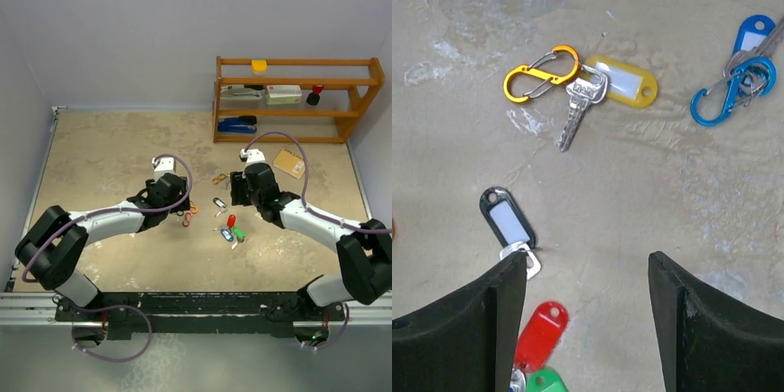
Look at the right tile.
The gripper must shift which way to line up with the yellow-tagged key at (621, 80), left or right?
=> Right for the yellow-tagged key at (621, 80).
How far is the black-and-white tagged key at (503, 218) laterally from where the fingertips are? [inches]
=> 2.1 in to the left to line up with the black-and-white tagged key at (503, 218).
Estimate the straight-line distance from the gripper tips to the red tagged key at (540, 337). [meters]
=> 0.097 m away.
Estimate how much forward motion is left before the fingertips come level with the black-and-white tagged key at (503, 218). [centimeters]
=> Approx. 6.0 cm.
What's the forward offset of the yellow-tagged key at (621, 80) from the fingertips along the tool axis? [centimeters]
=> Around 12.2 cm forward.
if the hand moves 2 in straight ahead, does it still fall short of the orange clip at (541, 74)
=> yes
